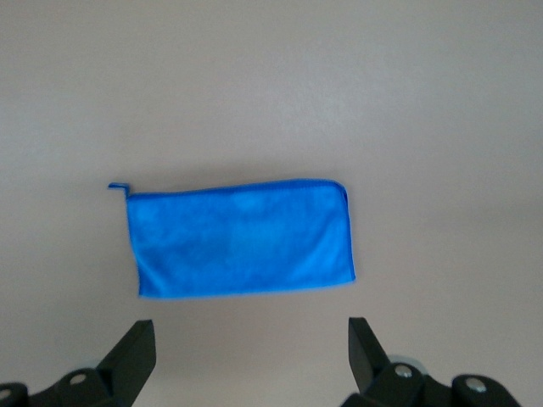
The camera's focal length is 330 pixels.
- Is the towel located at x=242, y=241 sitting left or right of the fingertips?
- Left
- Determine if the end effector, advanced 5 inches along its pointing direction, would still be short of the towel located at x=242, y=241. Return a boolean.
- True
